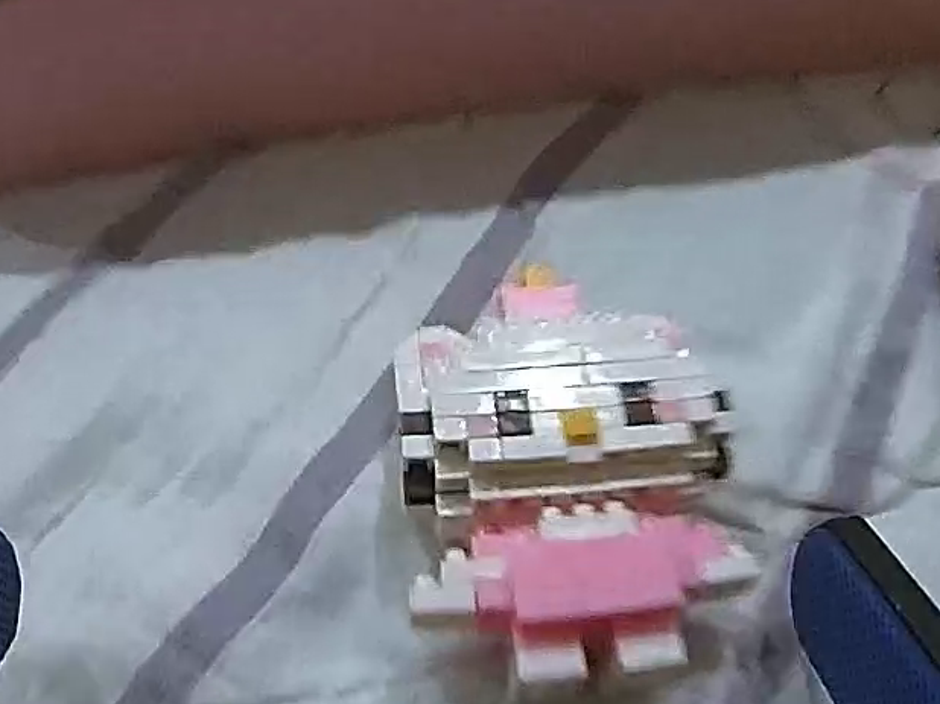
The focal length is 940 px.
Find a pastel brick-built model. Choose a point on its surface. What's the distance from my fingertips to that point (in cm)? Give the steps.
Where the fingertips would meet: at (395, 499), depth: about 13.1 cm
Pastel brick-built model: at (558, 437), depth: about 10.9 cm
Ahead = object depth - fingertip depth = 10.9 - 13.1 = -2.2 cm
Right of the fingertips: about 1.9 cm
Down from the fingertips: about -1.3 cm
Distance = sqrt(ahead^2 + right^2 + down^2) = sqrt((-2.2)^2 + 1.9^2 + (-1.3)^2) = 3.2 cm
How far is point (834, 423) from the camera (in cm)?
13.0
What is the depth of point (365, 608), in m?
0.12
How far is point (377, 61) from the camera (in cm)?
16.7
